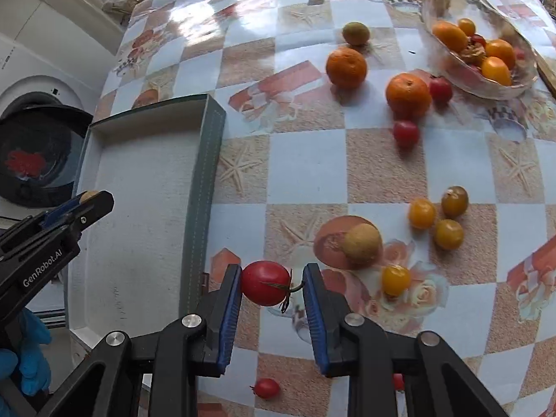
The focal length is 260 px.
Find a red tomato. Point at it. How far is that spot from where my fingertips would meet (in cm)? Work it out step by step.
Where the fingertips would meet: at (273, 278), depth ≈ 12.9 cm
Red tomato: at (260, 277), depth ≈ 11.1 cm
Ahead = object depth − fingertip depth = 11.1 − 12.9 = -1.8 cm
Right of the fingertips ≈ -0.6 cm
Down from the fingertips ≈ -0.6 cm
Total distance = √(ahead² + right² + down²) = √((-1.8)² + (-0.6)² + (-0.6)²) = 2.0 cm
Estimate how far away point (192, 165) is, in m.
0.242
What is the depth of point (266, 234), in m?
0.209
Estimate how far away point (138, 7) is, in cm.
36.8
